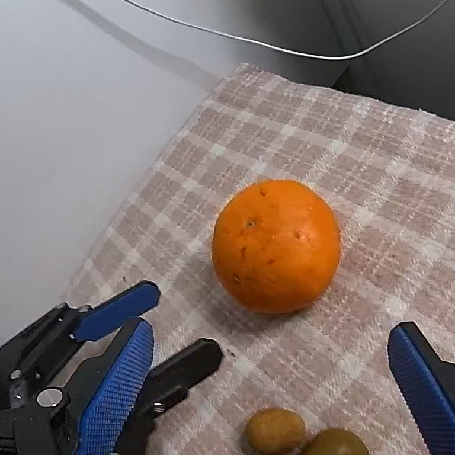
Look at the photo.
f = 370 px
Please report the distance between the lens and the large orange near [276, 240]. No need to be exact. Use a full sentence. The picture puts the large orange near [276, 240] at a depth of 18 centimeters.
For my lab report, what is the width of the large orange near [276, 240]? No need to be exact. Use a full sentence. The real-world width of the large orange near [276, 240] is close to 7 centimeters.
